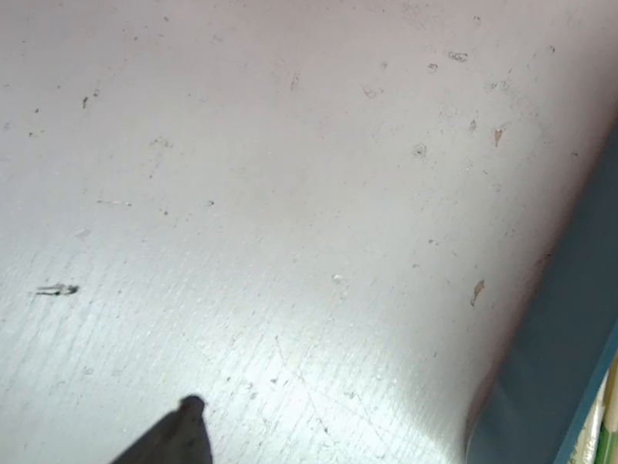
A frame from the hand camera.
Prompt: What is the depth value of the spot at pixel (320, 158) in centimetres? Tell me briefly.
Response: Looks like 19.2 cm.

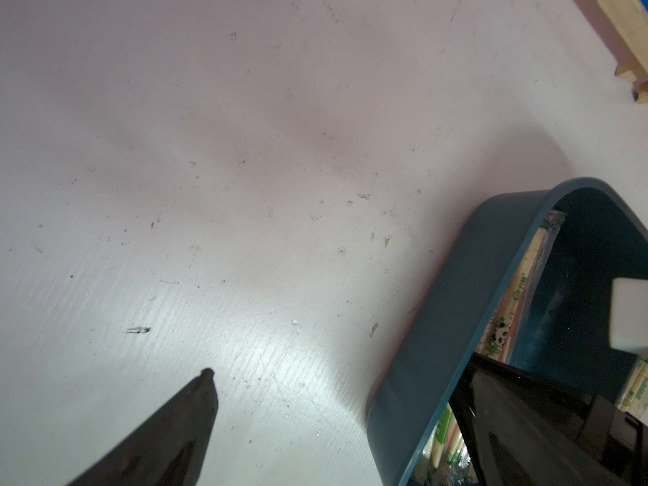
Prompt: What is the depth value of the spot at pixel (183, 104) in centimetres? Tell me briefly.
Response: Looks like 14.8 cm.

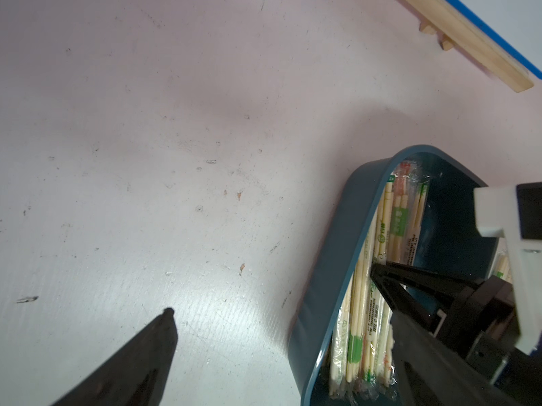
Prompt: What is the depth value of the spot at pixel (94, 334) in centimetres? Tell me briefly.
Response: Looks like 17.9 cm.

